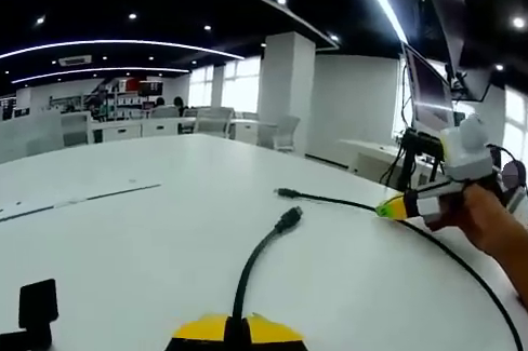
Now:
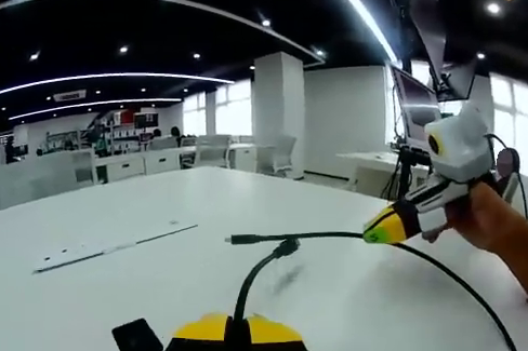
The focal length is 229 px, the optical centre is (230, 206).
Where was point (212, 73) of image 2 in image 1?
[222, 47]
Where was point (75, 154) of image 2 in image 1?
[71, 117]
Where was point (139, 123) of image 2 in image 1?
[142, 91]
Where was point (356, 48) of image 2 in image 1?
[372, 37]
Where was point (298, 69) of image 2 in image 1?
[310, 51]
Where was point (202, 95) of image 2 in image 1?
[211, 68]
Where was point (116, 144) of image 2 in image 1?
[119, 111]
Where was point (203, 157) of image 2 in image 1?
[202, 128]
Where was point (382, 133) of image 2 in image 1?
[389, 125]
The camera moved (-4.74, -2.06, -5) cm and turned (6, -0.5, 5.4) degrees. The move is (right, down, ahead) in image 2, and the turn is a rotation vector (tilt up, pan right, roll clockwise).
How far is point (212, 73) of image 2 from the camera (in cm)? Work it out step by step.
Match in image 1: (222, 47)
Lens distortion: too large to triangulate
Depth ≈ 498.6 cm
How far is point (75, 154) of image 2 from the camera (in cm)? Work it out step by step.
Match in image 1: (71, 117)
Lens distortion: too large to triangulate
Depth ≈ 157.0 cm
